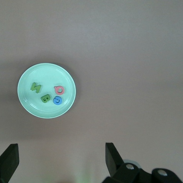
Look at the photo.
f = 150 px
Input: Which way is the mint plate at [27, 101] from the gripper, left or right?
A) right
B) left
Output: B) left
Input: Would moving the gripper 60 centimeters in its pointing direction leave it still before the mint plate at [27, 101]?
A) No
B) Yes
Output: A) No
